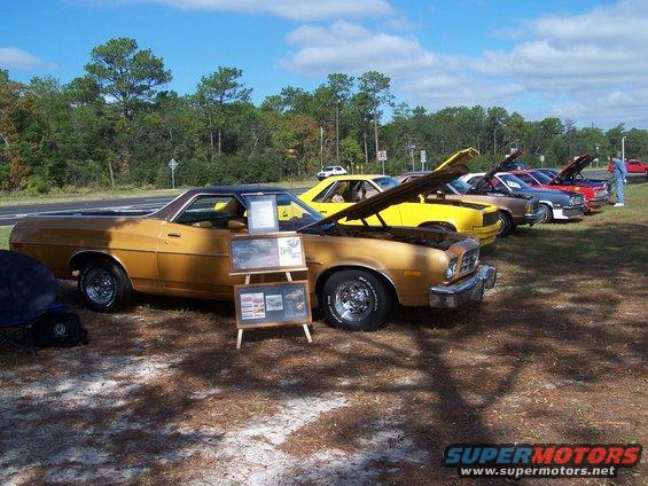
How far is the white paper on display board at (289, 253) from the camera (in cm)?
662.1
